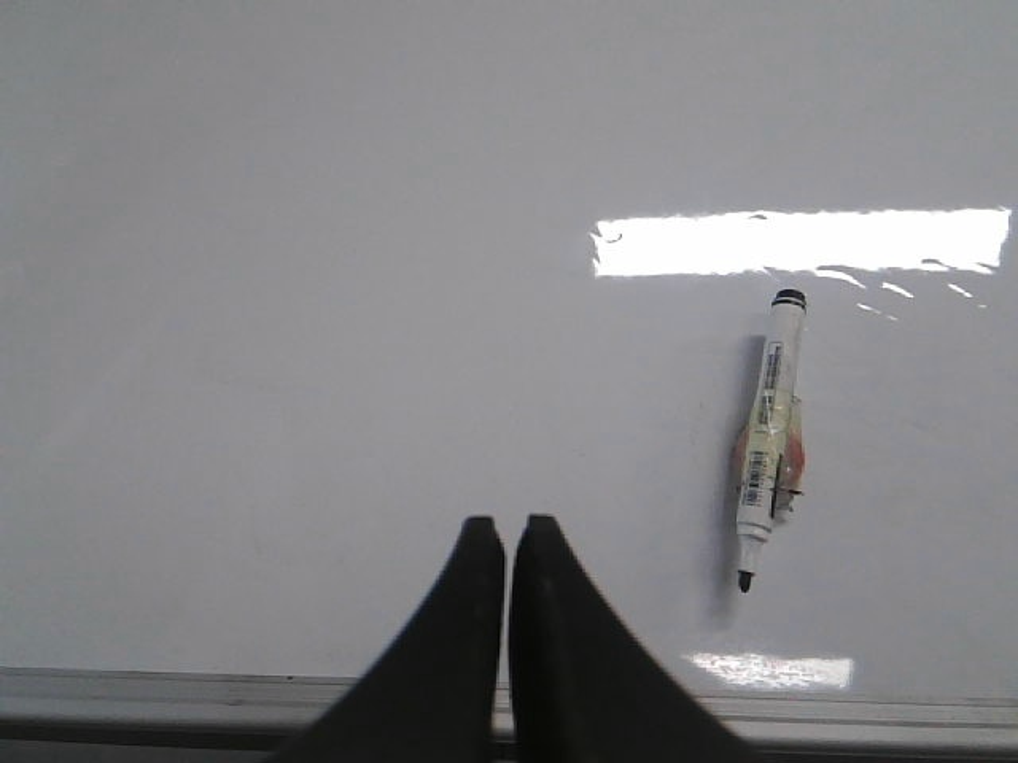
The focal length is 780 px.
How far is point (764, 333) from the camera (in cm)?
38.0
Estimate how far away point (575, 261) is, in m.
0.394
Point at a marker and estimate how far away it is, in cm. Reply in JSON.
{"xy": [772, 414], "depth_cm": 33.8}
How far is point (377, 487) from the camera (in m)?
0.346
